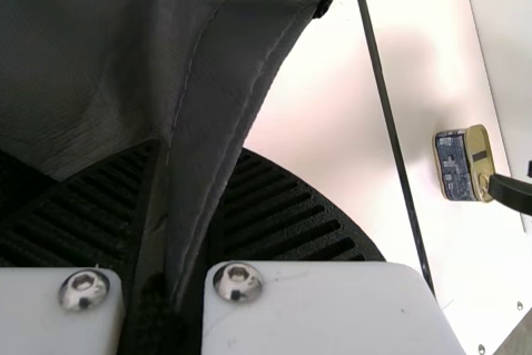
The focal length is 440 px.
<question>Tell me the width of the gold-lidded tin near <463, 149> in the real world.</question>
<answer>71 mm</answer>
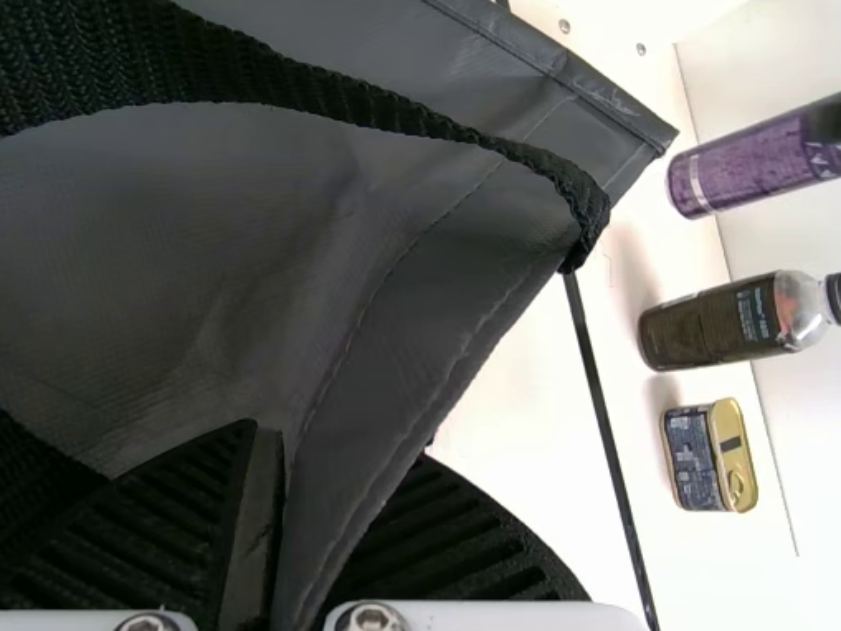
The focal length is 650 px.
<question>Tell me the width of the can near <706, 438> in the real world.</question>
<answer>70 mm</answer>
